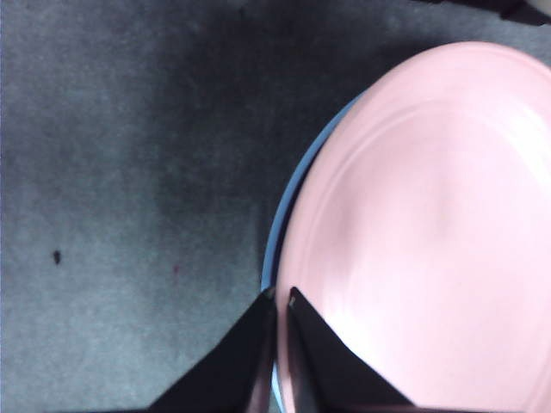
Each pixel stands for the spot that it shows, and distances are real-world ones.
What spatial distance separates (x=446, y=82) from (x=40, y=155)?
15.6 cm

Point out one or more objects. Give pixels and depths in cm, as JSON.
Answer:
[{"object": "pink plate", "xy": [430, 232], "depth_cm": 16.5}]

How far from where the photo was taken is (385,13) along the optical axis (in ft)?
0.613

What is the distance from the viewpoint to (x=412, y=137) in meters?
0.157

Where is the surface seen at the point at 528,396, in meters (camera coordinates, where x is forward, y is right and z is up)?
(0.196, 0.123, -0.095)

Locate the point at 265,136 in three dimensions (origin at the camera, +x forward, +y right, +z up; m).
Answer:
(0.171, -0.007, 0.031)

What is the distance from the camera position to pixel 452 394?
0.174 metres

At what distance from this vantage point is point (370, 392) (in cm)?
7.1

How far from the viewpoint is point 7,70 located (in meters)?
0.143

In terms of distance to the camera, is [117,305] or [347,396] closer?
[347,396]

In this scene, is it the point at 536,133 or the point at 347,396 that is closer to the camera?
the point at 347,396

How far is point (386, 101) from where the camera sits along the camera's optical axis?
14.4 cm

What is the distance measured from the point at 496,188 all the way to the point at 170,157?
0.146 m

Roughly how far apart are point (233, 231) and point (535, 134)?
0.144m

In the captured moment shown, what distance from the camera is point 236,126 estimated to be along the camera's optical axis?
16.7 cm

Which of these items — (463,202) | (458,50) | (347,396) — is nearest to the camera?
(347,396)

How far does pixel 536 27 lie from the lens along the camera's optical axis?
8.29 inches

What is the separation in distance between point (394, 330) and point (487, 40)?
0.157 metres
